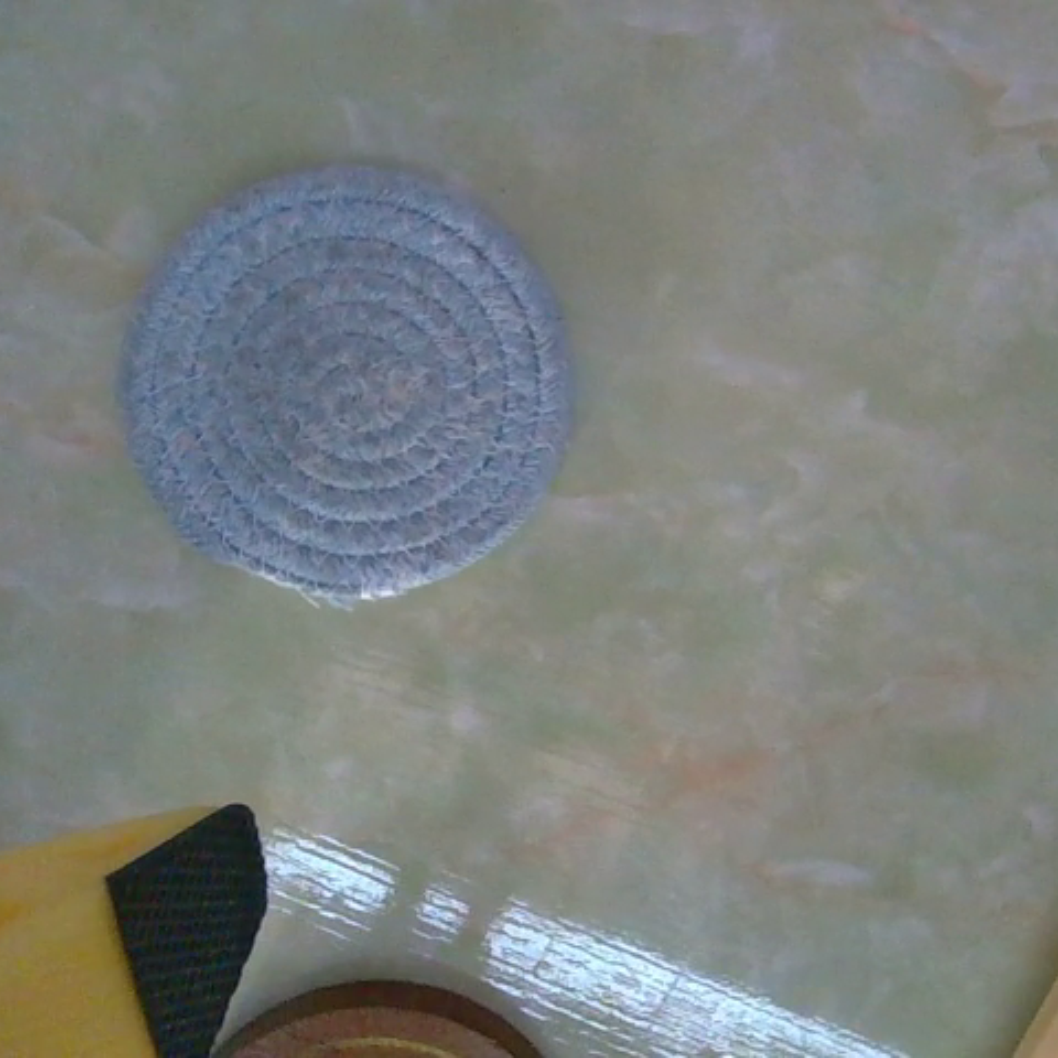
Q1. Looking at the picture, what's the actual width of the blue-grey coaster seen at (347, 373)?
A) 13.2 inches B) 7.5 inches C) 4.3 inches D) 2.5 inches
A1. C) 4.3 inches

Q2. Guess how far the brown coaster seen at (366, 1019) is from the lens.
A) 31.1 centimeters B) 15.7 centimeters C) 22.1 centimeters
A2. C) 22.1 centimeters

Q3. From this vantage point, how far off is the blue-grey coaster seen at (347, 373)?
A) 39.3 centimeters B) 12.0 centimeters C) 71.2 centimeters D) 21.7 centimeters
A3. D) 21.7 centimeters

